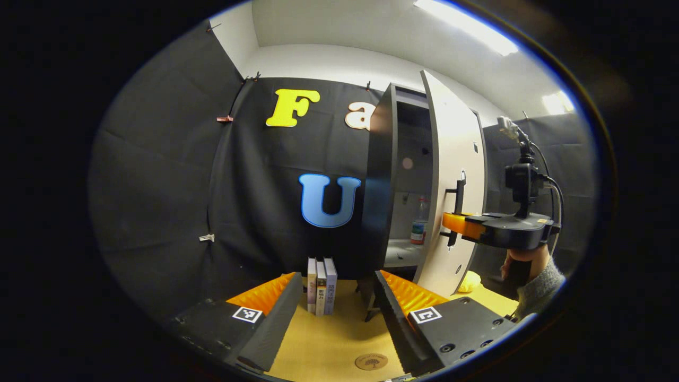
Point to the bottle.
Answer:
[418, 222]

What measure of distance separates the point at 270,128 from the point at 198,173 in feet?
1.567

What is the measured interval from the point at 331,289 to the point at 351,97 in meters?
1.194

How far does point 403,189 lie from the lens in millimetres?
743

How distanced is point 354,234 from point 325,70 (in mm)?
1285

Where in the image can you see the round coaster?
(371, 361)

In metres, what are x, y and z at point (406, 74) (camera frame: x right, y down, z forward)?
(0.610, -1.206, 1.062)

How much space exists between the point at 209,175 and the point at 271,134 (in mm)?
424

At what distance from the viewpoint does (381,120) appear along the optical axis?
0.552 metres

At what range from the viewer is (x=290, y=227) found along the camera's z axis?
33.44 inches

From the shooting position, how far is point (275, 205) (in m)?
0.833

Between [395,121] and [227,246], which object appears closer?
[395,121]

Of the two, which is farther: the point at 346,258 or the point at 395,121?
the point at 346,258

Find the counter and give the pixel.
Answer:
(329,339)

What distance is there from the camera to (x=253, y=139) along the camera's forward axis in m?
0.800

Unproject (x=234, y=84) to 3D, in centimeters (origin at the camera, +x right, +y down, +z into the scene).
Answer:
(-64.2, -76.7, 69.1)

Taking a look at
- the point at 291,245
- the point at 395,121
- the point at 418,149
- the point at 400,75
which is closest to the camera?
the point at 395,121

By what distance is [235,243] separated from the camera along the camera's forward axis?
2.570ft

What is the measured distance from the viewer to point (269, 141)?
0.823 metres

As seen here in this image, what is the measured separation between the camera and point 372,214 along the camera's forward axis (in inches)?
22.97

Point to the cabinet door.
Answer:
(450, 175)
